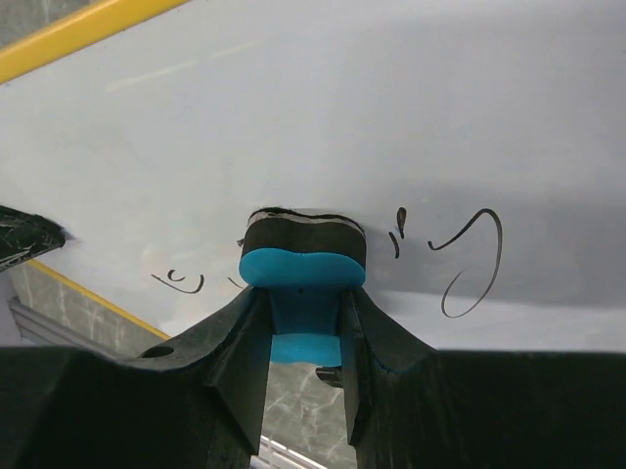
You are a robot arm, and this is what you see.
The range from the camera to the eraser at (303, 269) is 0.11m.
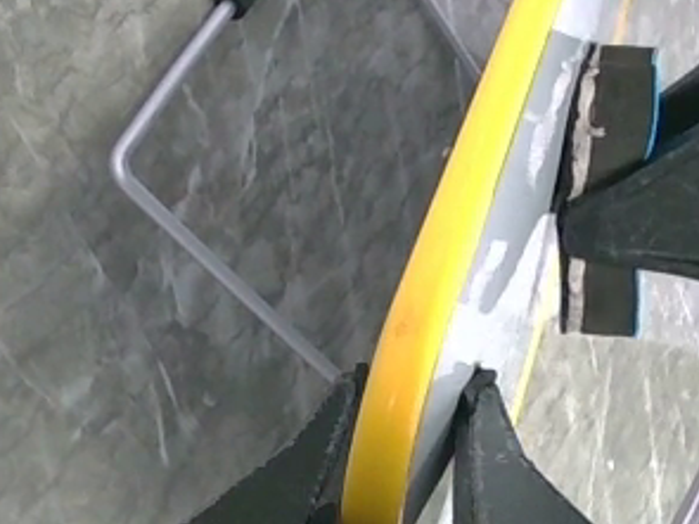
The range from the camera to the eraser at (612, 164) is 0.21m.
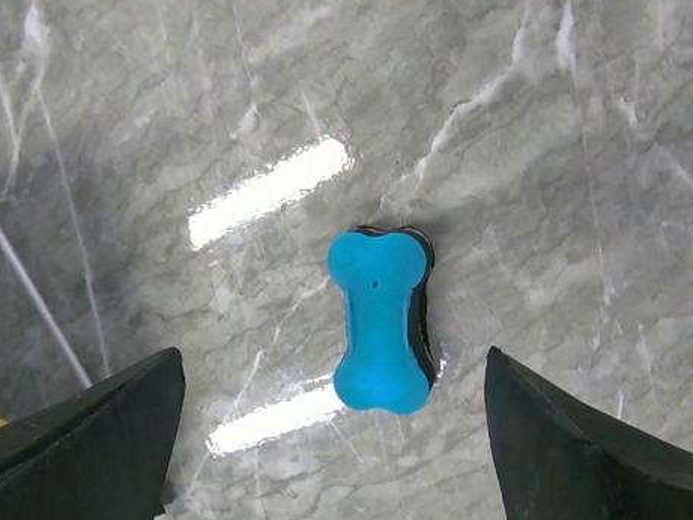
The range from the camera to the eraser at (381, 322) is 0.22m.
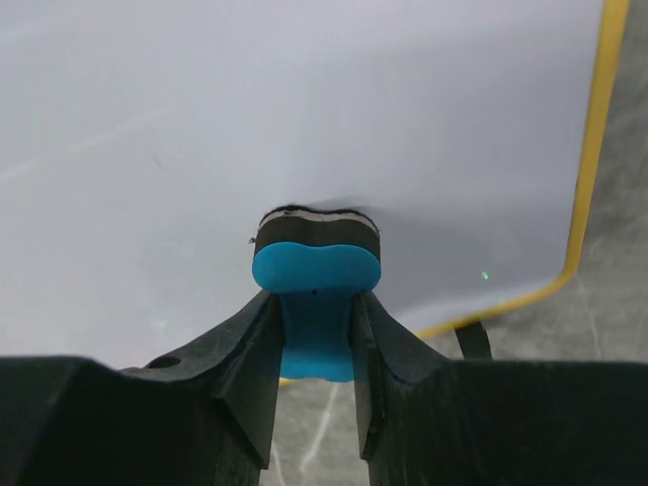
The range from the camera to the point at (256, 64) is 0.10m.
